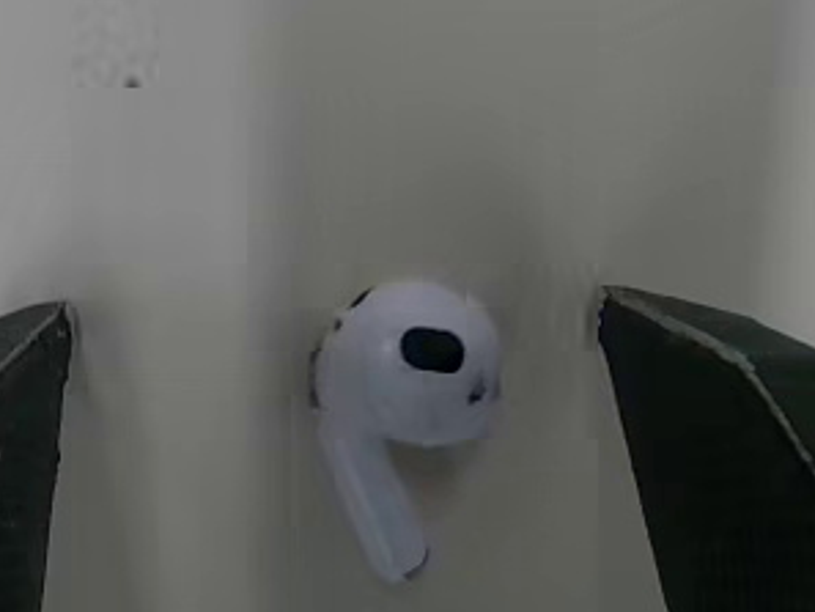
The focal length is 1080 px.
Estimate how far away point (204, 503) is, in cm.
10.7
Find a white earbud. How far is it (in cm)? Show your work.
Position in the image: (407, 363)
Opposite edges: (346, 509), (449, 290)
Apparent size = √((449 - 346)² + (509 - 290)²) = 242 px
Real size ≈ 2.3 cm
Distance from the camera = focal length × real size / apparent size = 1080 × 2.3 / 242 = 10.3 cm
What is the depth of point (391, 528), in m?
0.104
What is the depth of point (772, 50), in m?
0.101
